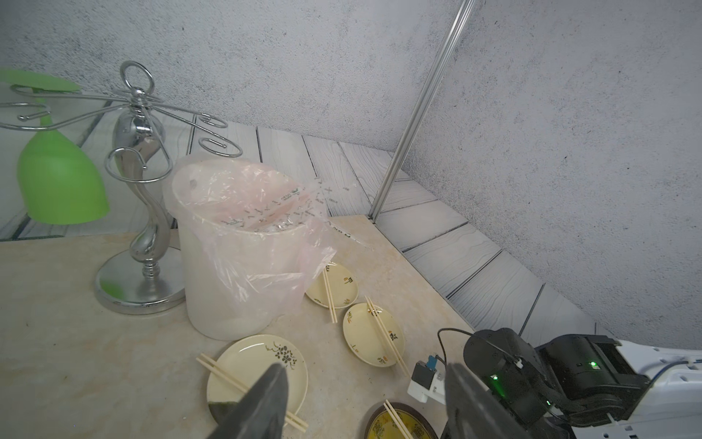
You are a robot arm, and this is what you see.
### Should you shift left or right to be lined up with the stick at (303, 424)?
left

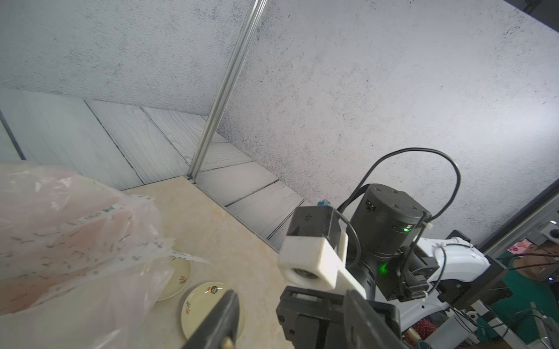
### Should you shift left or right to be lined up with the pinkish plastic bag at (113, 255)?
left

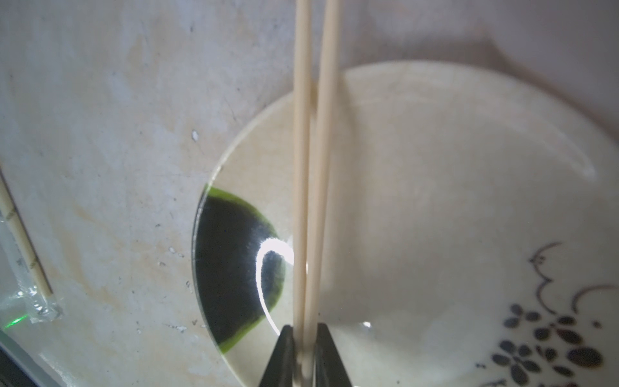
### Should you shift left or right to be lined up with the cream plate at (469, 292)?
right

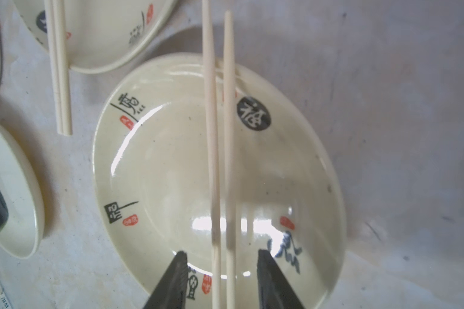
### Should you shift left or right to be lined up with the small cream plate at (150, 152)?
left

